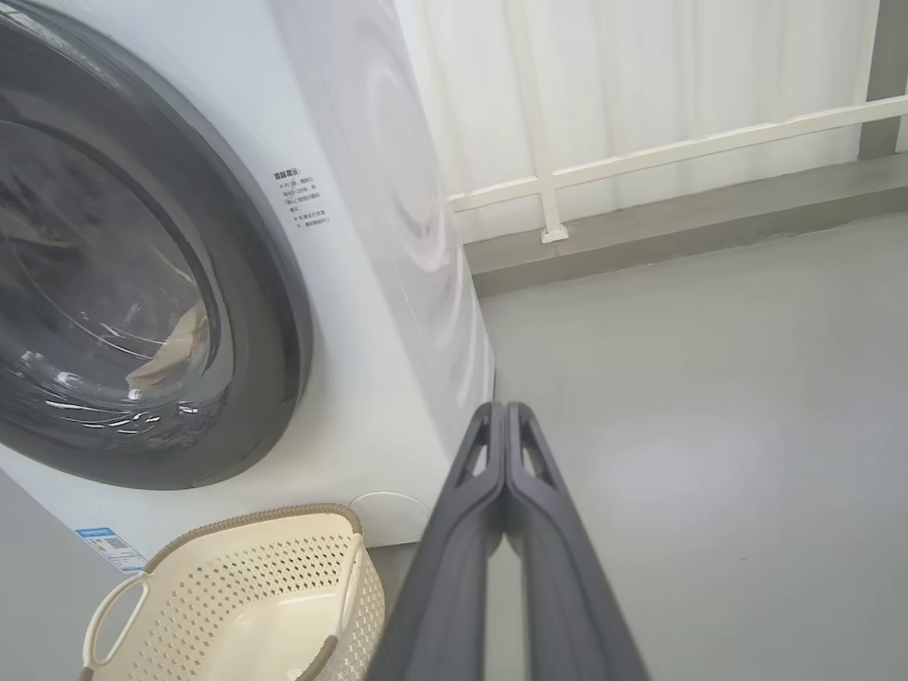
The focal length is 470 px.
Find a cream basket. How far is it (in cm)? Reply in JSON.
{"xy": [261, 602], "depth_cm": 63.8}
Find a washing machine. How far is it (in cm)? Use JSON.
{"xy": [185, 318], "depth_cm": 55.9}
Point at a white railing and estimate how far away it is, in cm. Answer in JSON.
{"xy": [606, 168], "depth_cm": 122.2}
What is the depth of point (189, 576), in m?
0.593
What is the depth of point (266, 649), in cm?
59.2
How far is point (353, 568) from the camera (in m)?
0.469
